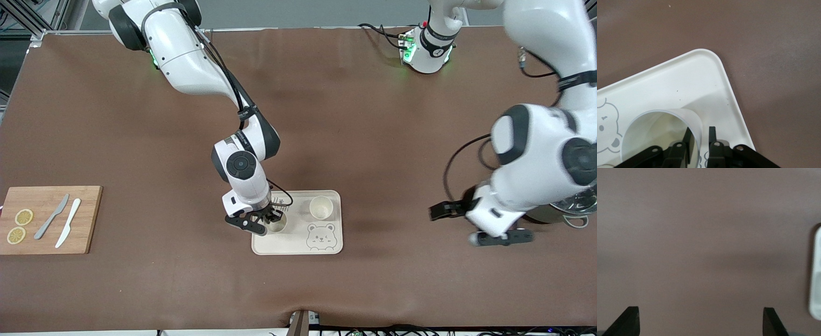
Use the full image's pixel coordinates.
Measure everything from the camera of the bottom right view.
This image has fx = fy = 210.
the tray at [817, 269] L-R distance from jaws	right 24.2 centimetres
remaining stroke from the gripper tips to the tray at [817, 269]	30.4 centimetres
